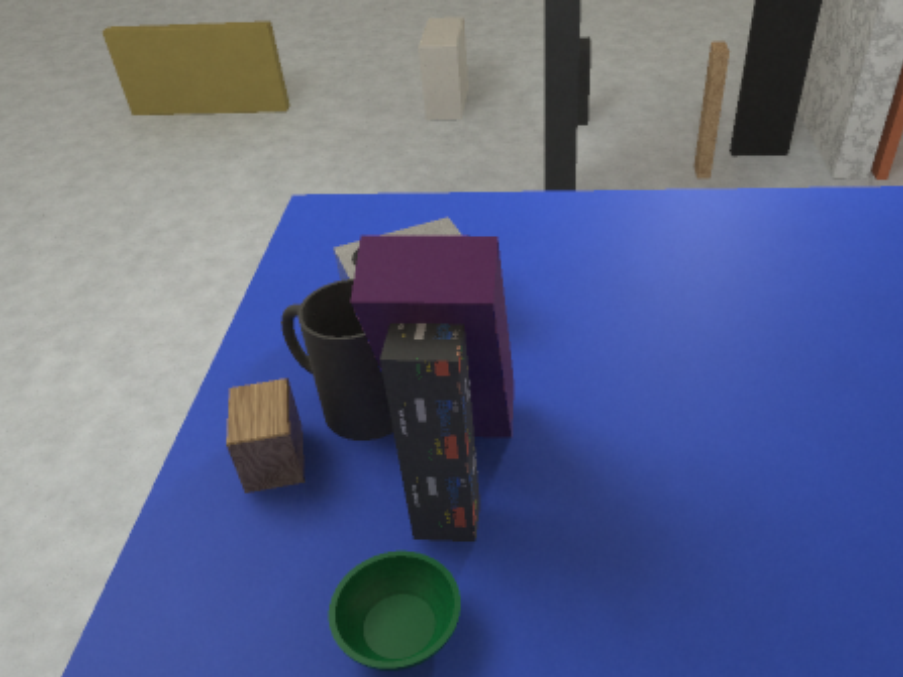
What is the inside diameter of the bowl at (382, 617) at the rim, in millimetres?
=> about 75 mm
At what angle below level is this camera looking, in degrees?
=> about 39 deg
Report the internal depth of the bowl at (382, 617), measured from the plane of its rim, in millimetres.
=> about 23 mm
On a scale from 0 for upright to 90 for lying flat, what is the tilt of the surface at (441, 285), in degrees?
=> about 68 deg
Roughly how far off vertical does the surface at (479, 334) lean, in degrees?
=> about 22 deg
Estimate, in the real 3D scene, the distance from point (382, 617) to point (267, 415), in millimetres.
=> about 176 mm
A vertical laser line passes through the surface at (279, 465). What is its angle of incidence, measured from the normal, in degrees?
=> about 90 deg
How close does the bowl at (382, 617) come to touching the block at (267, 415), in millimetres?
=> about 111 mm
